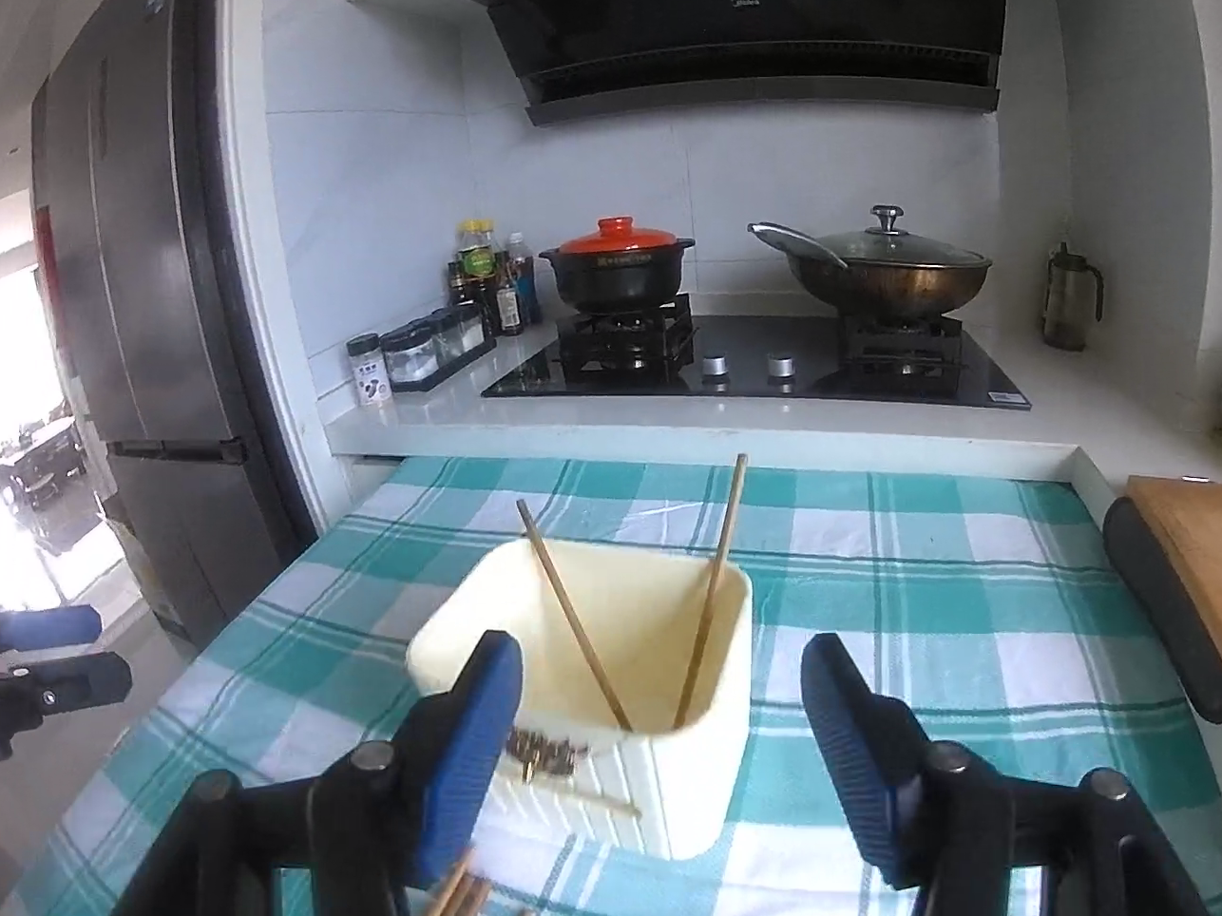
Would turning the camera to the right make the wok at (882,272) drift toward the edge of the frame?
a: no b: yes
a
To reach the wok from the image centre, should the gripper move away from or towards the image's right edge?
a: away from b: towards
b
